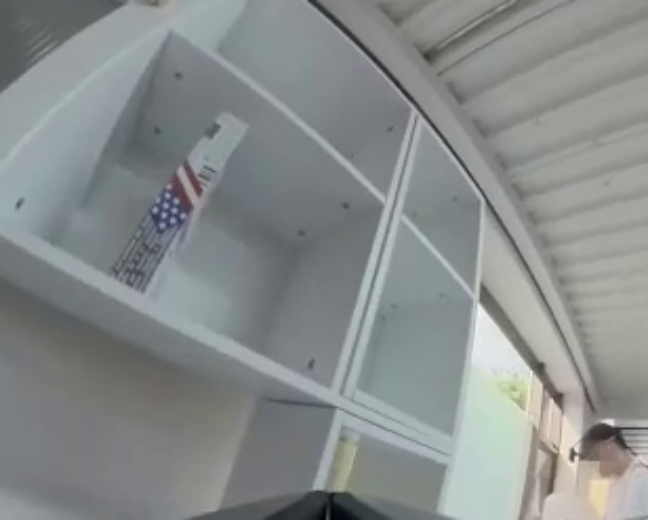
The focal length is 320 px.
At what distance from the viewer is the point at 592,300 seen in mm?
2235

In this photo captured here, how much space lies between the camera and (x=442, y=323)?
63.5cm

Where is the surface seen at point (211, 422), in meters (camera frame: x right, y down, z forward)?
(-0.208, 0.286, 0.504)

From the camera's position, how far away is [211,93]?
426mm

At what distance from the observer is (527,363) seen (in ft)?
8.574

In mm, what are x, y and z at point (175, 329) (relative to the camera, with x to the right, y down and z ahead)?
(-134, 58, 266)

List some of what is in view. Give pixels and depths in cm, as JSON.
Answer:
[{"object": "book", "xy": [175, 207], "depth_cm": 30.6}]

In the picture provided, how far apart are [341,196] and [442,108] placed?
1.210 metres

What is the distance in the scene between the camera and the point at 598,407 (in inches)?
125.51

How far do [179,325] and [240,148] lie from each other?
32.6 cm

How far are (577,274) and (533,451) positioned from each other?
167.4 cm

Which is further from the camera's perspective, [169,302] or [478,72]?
[478,72]

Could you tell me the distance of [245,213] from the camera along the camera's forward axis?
62.0 cm

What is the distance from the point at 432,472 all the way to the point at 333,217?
0.478m

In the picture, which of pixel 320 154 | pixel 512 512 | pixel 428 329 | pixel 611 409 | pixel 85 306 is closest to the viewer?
pixel 85 306

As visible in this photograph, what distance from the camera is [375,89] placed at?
66.8cm

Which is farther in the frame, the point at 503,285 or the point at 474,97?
the point at 503,285

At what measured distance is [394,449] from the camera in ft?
1.370
